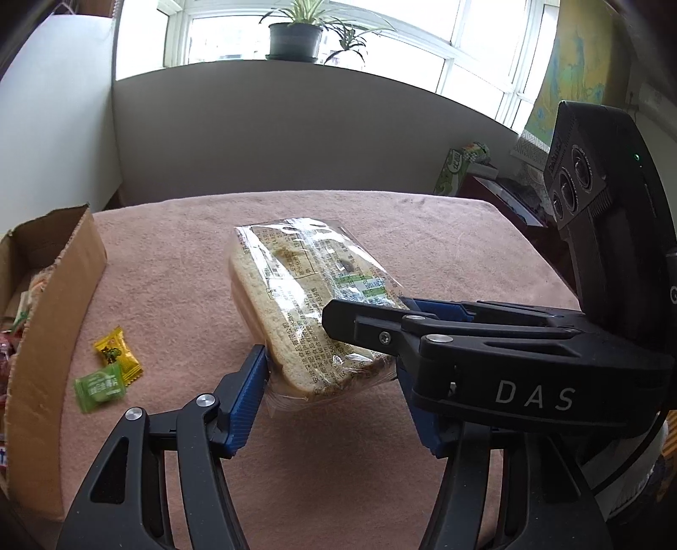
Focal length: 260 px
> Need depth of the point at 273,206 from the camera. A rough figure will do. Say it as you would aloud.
Twenty-nine centimetres.
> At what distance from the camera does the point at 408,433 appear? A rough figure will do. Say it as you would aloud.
Fourteen centimetres.
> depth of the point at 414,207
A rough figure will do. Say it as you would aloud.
Thirty-five centimetres.
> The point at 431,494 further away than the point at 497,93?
No.
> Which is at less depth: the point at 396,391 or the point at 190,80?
The point at 396,391.
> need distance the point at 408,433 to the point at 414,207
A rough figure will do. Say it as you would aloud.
Thirty centimetres.
